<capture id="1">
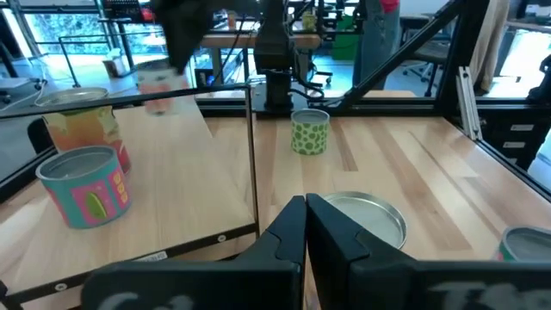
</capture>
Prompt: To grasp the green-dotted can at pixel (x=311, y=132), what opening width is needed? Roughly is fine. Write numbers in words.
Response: sixty-one millimetres

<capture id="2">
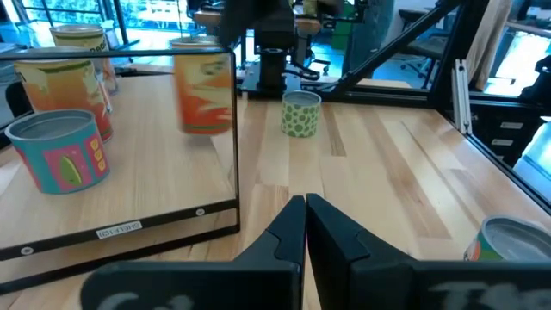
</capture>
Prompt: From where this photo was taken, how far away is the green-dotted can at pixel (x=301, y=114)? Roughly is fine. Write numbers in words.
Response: four hundred forty-one millimetres

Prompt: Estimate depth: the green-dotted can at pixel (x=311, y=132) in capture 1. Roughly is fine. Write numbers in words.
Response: four hundred forty-nine millimetres

